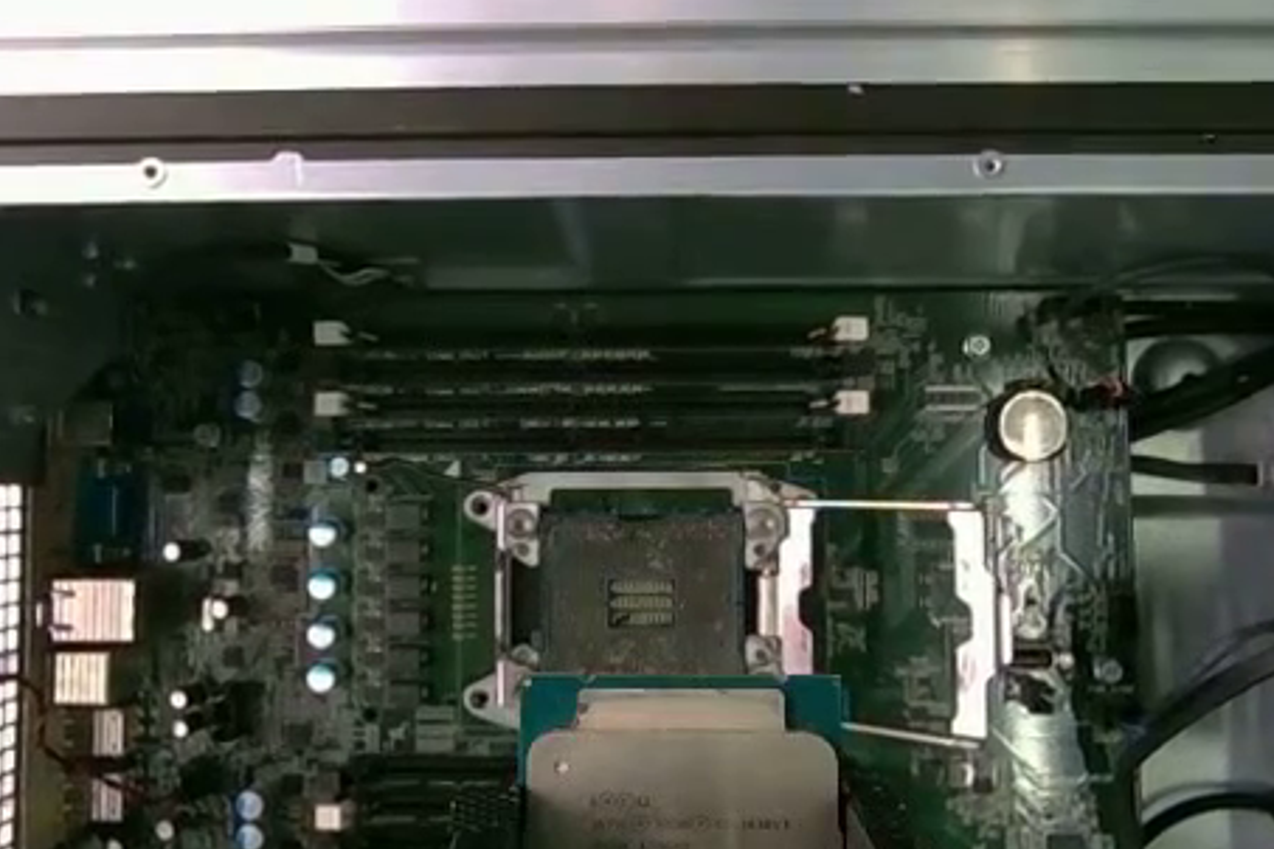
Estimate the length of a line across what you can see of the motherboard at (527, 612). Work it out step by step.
Real span ≈ 29.8 cm
Endpoints: (57, 606), (1131, 621)
Span in pixels = √((1131 - 57)² + (621 - 606)²) = 1074 px
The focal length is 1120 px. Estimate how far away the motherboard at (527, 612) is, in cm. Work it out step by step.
Distance = focal length × real span / span in pixels = 1120 × 29.8 / 1074 = 31.1 cm
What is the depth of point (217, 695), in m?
0.322
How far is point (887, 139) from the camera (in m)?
0.181
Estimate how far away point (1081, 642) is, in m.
0.322
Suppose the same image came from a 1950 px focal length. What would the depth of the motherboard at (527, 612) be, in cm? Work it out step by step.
Distance = focal length × real span / span in pixels = 1950 × 29.8 / 1074 = 54.1 cm
